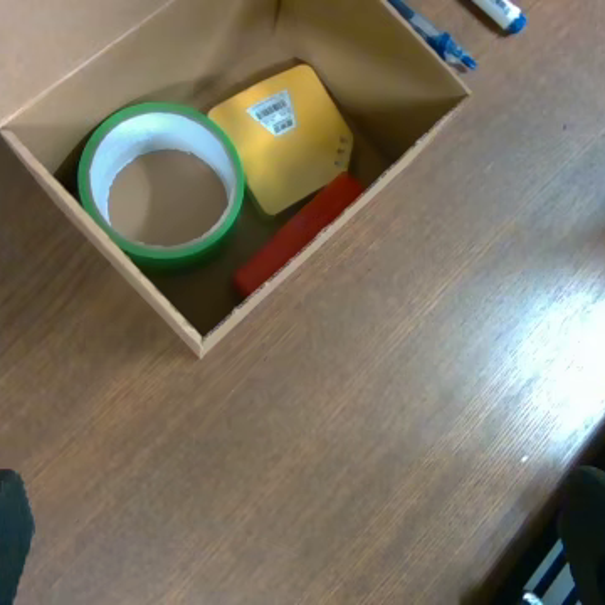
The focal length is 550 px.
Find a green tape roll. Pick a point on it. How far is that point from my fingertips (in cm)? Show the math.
Where the fingertips would meet: pixel (296, 496), depth ≈ 9.5 cm
Green tape roll: pixel (153, 126), depth ≈ 31.9 cm
Forward = object depth − fingertip depth = 31.9 − 9.5 = 22.4 cm
Right of the fingertips ≈ -8.6 cm
Down from the fingertips ≈ -13.7 cm
Total distance = √(forward² + right² + down²) = √(22.4² + (-8.6)² + (-13.7)²) = 27.6 cm
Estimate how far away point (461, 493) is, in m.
0.354
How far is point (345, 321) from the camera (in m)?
0.357
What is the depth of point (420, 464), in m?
0.352
